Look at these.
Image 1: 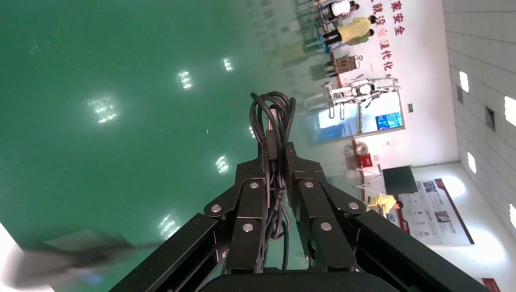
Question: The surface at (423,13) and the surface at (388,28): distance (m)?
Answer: The distance is about 0.89 meters.

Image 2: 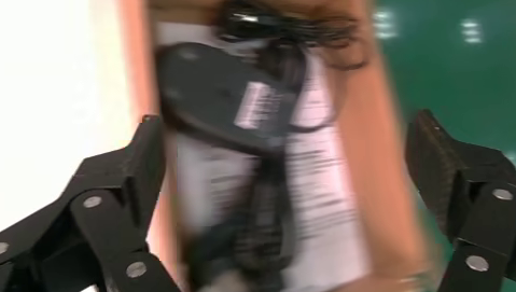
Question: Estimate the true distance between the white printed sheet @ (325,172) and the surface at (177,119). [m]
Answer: My estimate is 0.14 meters.

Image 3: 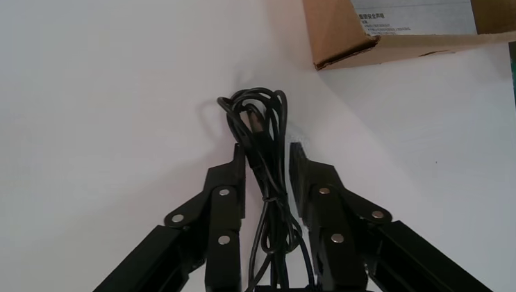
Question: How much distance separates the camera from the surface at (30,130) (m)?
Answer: It's about 0.13 meters away.

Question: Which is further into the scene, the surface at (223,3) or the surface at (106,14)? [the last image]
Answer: The surface at (223,3) is the more distant one.

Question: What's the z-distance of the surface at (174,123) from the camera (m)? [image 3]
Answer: It's roughly 0.15 meters from the lens.

